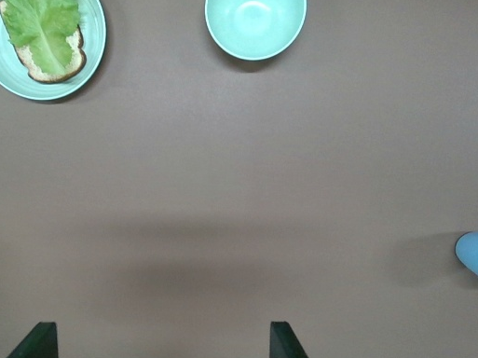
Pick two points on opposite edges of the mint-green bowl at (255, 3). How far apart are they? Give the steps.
Physical size ~ 13.7 cm
Edges: (205, 13), (306, 13)
Size in pixels = 306 - 205 = 101 px
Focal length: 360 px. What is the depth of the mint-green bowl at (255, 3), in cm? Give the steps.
Depth = focal length * physical size / size in pixels = 360 * 13.7 / 101 = 48.8 cm
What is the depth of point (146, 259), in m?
0.599
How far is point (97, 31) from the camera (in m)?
0.541
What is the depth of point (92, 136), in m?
0.573
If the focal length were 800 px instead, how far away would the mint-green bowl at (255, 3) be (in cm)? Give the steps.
Depth = focal length * physical size / size in pixels = 800 * 13.7 / 101 = 108.5 cm
